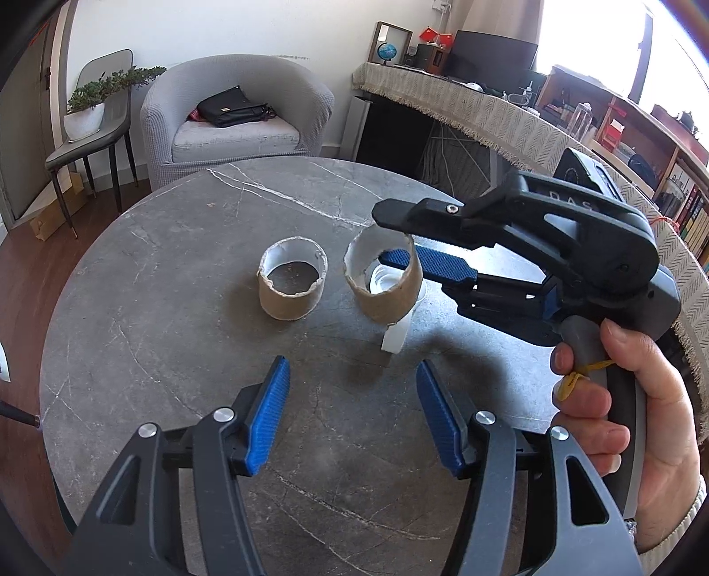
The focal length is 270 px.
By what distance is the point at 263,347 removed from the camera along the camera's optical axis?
146mm

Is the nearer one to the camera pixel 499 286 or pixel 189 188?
pixel 499 286

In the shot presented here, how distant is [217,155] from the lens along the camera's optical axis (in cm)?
77.5

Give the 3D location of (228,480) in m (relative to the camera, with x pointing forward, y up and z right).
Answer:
(0.050, -0.046, -0.030)

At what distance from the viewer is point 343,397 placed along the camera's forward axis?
13.7 centimetres

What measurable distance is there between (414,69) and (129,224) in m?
1.294

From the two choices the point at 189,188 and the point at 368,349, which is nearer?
the point at 368,349

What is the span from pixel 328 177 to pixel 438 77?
990 millimetres

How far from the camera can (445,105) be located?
2.727ft

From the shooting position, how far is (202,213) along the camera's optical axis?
0.698 ft

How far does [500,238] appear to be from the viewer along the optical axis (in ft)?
0.335

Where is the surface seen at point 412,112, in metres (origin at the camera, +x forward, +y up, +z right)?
(1.273, 1.026, 0.342)

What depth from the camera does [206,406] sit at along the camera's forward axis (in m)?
0.115

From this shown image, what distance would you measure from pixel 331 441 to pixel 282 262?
0.411 ft

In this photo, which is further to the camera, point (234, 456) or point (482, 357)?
point (482, 357)

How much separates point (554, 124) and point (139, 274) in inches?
46.58

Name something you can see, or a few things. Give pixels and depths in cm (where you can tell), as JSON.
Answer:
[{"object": "grey marble table", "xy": [146, 337], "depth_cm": 12.8}, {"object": "torn cardboard ring", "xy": [384, 284]}]

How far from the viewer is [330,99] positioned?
0.796 m
